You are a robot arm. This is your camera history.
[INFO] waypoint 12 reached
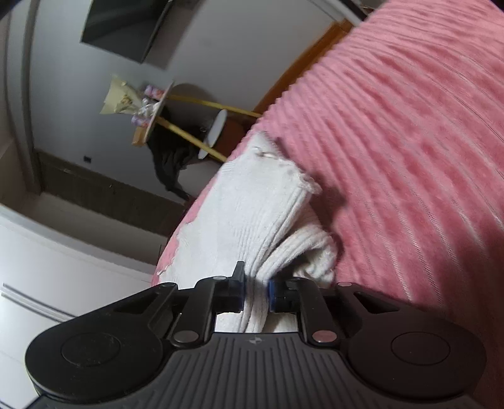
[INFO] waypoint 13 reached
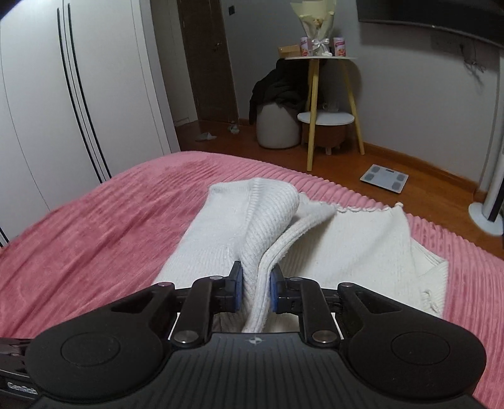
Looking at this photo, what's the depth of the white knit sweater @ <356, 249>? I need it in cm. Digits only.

22.5

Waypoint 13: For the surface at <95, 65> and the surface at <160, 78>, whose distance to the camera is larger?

surface at <160, 78>

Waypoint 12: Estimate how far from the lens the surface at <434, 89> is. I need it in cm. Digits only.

10.3

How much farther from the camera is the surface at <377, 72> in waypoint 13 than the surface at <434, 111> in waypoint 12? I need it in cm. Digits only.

109.9

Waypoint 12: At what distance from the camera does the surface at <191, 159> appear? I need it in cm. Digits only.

167.1

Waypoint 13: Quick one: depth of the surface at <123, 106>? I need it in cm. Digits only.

107.1

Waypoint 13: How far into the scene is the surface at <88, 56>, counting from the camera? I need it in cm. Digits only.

78.5

